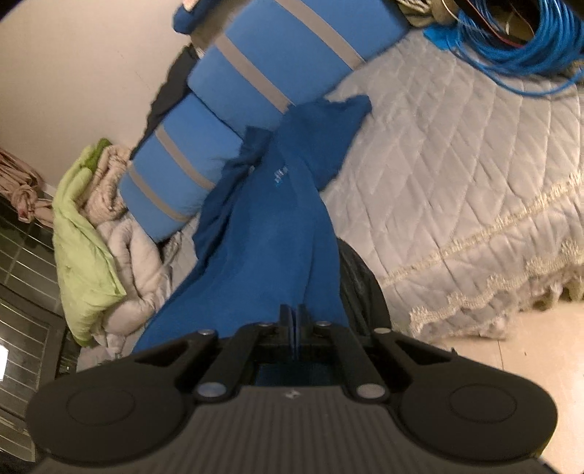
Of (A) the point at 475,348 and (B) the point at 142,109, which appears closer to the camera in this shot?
(A) the point at 475,348

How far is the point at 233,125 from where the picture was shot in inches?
28.23

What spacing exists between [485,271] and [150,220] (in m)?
1.05

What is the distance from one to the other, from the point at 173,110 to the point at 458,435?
3.087 ft

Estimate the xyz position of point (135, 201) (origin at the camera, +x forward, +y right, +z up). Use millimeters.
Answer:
(929, -606, 173)

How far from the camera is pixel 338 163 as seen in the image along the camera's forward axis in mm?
453

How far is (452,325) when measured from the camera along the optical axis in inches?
12.38

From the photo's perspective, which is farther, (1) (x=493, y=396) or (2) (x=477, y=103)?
(2) (x=477, y=103)

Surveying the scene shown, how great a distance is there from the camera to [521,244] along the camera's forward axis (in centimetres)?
20.9

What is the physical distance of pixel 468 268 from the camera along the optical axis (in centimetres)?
25.3

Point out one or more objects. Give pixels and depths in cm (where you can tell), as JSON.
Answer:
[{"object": "bed", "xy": [456, 160], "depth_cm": 27.8}, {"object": "hoodie", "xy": [270, 226]}]

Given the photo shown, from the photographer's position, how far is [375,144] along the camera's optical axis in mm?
403

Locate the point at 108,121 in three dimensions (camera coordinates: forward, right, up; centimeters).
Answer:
(100.7, -89.0, 60.8)

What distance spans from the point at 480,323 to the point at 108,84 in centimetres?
147.8

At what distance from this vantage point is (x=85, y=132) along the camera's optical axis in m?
1.03

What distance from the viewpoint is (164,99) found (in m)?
0.75

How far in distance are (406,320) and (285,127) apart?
1.547 ft

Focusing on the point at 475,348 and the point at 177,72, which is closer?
the point at 475,348
